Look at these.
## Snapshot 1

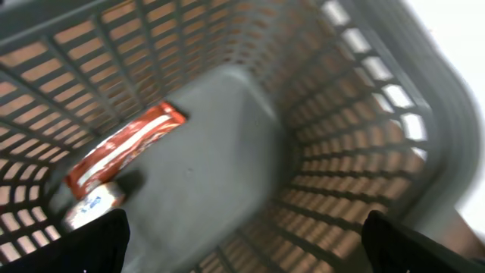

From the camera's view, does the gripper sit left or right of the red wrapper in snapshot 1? right
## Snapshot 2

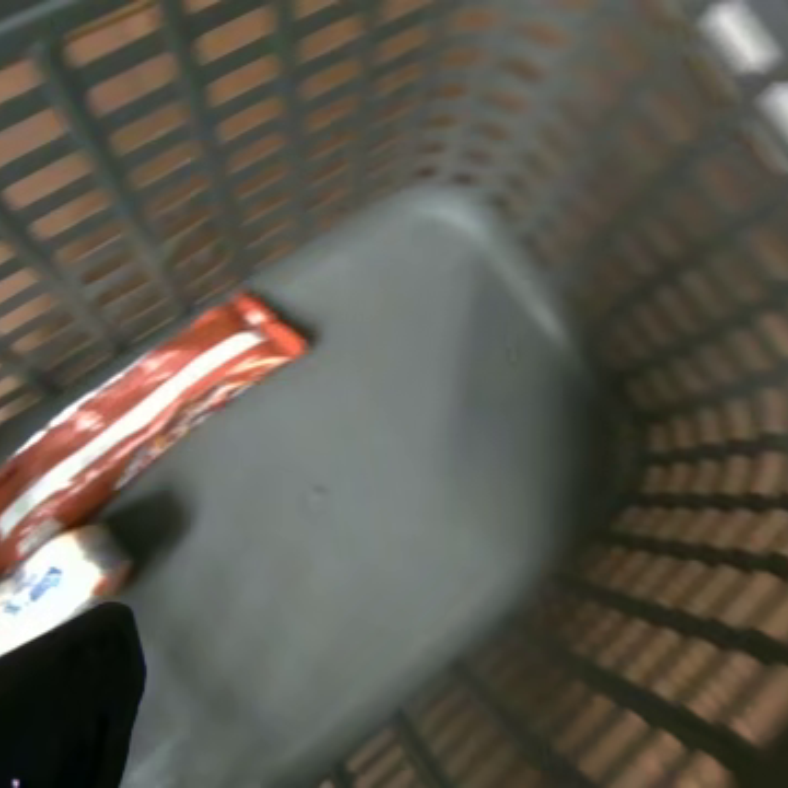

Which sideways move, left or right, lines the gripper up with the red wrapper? left
